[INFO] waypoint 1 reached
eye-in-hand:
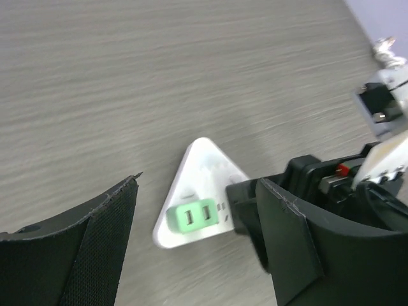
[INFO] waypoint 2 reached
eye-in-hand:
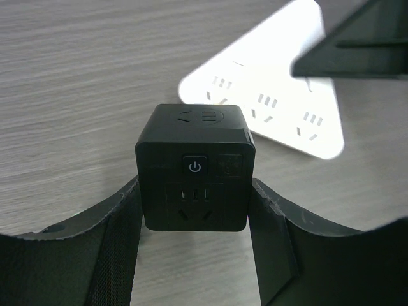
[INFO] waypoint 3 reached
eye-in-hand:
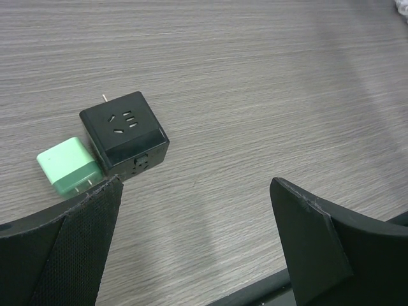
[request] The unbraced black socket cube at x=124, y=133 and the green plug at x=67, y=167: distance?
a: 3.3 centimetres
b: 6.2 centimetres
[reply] b: 6.2 centimetres
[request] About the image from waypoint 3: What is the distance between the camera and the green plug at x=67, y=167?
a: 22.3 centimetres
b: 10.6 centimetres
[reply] a: 22.3 centimetres
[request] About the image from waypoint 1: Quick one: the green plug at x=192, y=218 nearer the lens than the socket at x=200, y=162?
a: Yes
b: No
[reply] a: Yes
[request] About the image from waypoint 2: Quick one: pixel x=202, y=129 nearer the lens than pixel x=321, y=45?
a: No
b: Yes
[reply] b: Yes
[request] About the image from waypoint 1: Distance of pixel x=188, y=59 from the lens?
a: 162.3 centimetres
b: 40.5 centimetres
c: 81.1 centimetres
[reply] b: 40.5 centimetres
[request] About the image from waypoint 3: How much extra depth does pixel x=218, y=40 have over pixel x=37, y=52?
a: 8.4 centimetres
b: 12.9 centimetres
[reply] a: 8.4 centimetres
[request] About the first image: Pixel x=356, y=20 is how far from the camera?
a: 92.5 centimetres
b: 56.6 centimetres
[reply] b: 56.6 centimetres
